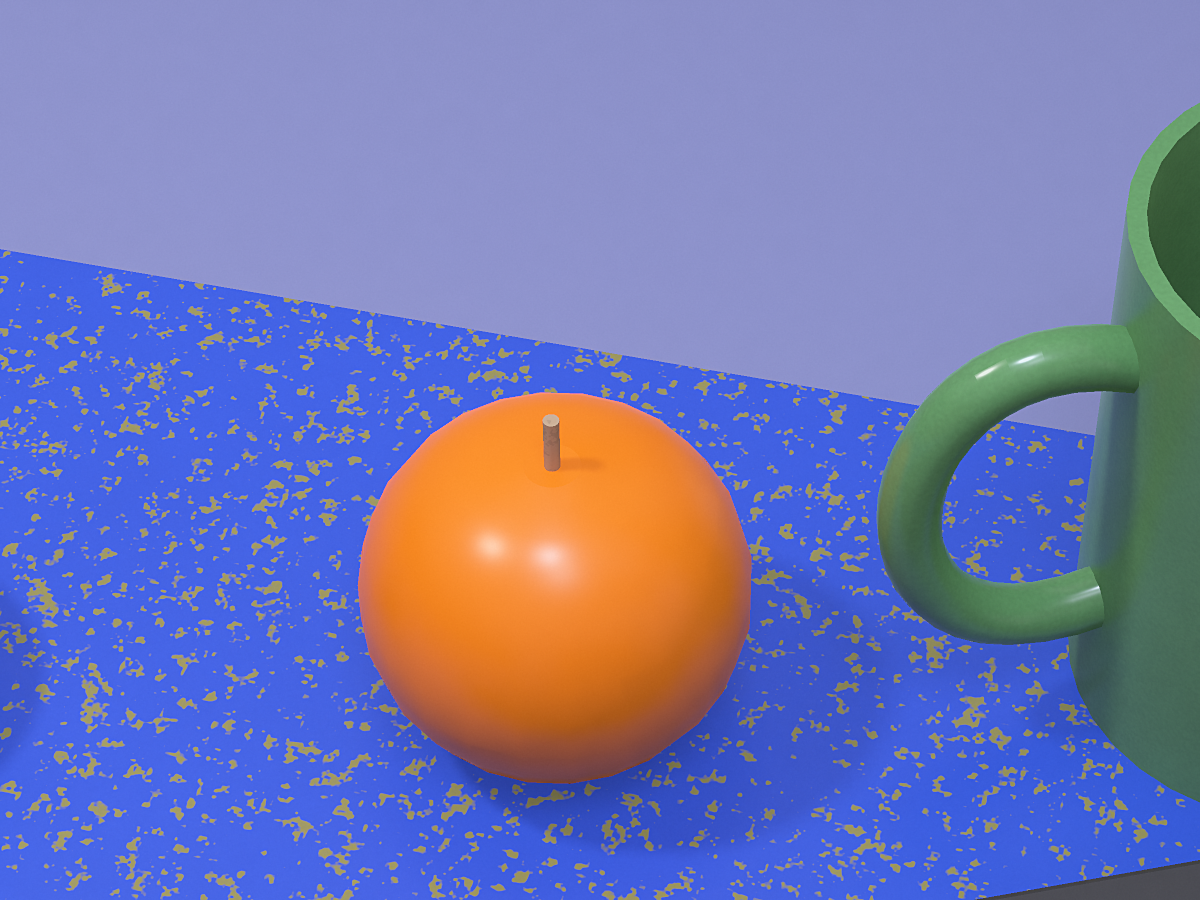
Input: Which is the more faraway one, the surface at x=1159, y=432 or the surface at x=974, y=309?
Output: surface at x=974, y=309
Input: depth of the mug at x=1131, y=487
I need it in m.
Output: 0.543
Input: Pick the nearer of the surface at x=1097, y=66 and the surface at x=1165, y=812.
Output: surface at x=1165, y=812
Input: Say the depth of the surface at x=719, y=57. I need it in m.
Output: 0.696
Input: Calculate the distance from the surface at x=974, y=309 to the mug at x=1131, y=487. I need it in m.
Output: 0.112
